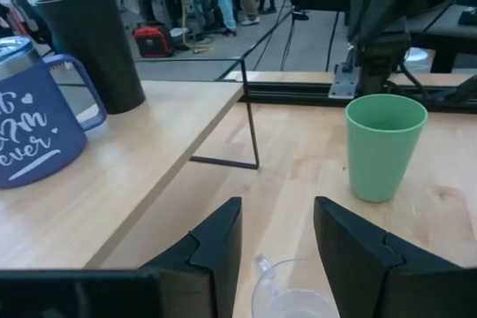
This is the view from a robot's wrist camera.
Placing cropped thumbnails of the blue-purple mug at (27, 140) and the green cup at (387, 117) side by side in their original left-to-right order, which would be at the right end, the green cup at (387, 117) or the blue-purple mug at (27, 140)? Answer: the green cup
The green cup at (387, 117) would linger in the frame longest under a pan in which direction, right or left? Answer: right
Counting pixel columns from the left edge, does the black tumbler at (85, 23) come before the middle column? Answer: yes
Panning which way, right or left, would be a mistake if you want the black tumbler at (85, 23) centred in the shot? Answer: right
